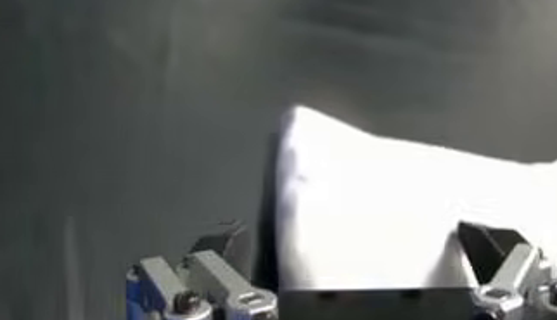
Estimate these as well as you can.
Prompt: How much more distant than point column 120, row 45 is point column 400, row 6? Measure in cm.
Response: About 12.6 centimeters.

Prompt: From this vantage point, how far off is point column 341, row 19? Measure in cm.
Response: About 39.6 centimeters.

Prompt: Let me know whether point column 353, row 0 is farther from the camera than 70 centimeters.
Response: No.

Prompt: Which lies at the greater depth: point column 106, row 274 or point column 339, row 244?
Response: Point column 339, row 244.

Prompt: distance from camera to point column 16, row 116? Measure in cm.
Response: About 26.1 centimeters.

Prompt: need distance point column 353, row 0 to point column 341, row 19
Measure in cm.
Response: About 3.3 centimeters.

